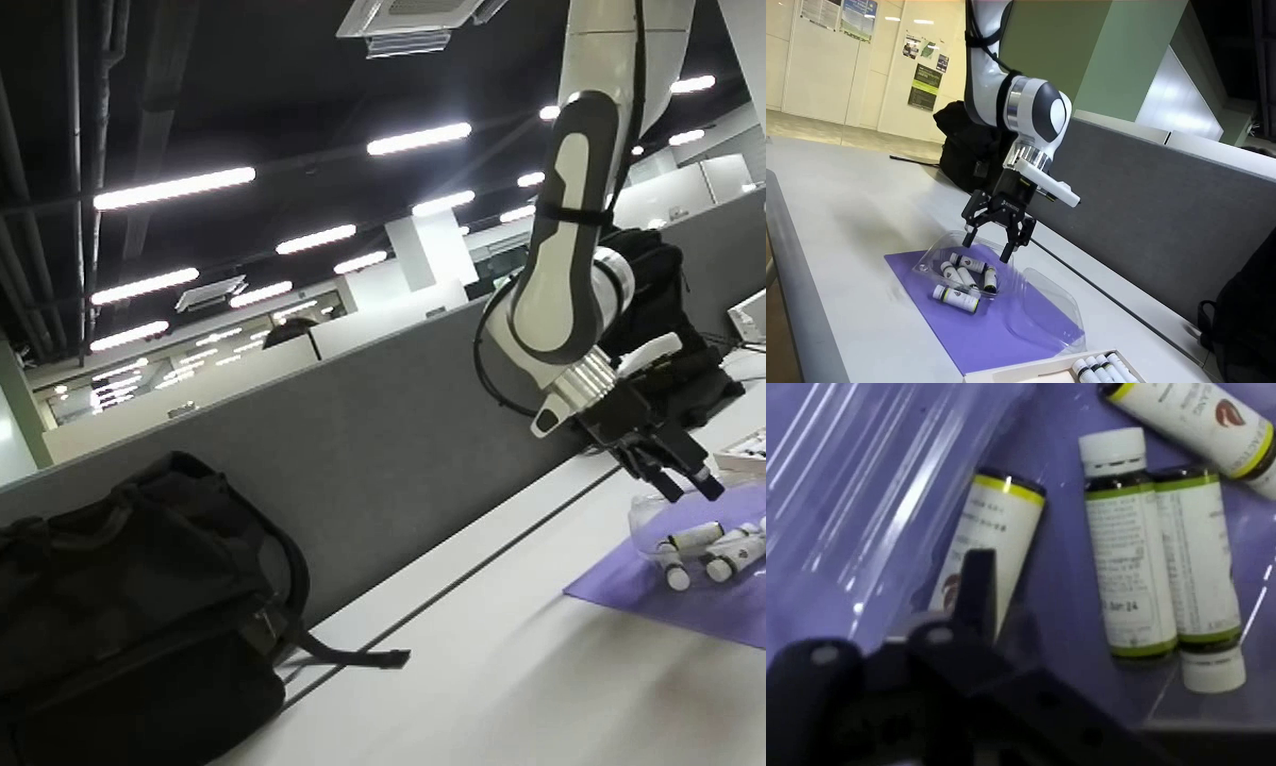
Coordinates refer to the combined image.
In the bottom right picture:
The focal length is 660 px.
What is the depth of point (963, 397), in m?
0.220
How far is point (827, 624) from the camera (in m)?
0.210
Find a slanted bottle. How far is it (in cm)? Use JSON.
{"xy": [1192, 409], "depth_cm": 21.7}
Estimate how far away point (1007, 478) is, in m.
0.203
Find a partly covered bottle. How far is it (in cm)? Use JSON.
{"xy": [991, 525], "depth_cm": 20.3}
